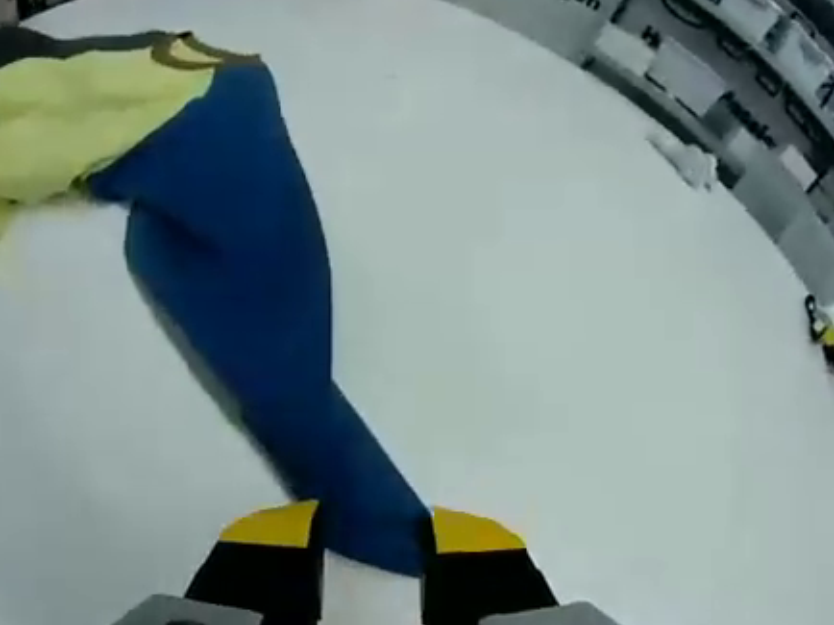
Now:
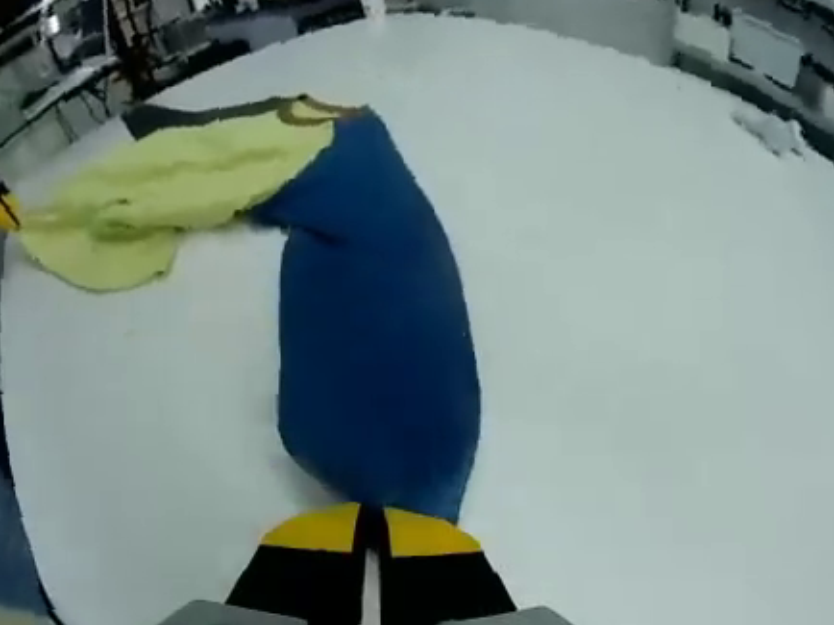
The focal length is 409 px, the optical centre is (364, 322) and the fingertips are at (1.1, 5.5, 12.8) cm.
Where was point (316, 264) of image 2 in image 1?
[162, 259]
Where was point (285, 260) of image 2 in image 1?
[126, 252]
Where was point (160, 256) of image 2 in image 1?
out of view
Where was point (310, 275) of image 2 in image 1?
[155, 274]
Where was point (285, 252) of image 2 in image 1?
[126, 241]
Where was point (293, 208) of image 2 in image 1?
[139, 179]
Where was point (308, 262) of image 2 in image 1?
[153, 256]
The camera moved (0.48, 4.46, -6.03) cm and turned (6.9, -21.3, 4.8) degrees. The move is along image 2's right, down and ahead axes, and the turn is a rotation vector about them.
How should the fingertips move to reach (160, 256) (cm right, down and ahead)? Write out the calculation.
In image 1: out of view, so can't triangulate
Depth ≈ 29.9 cm
Right of the camera ≈ -16.6 cm
Down from the camera ≈ -5.3 cm
Offset = (right, down, depth) − fingertips = (-16.6, -5.3, 29.9) − (1.1, 5.5, 12.8) = (-17.7, -10.8, 17.1) cm
Between the fingers? no
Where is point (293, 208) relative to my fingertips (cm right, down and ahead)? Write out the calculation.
In image 1: (139, 179)
Lens distortion: too large to triangulate
Depth ≈ 31.0 cm
Right of the camera ≈ -5.6 cm
Down from the camera ≈ -9.0 cm
Offset = (right, down, depth) − fingertips = (-5.6, -9.0, 31.0) − (1.1, 5.5, 12.8) = (-6.7, -14.5, 18.2) cm
Between the fingers? no
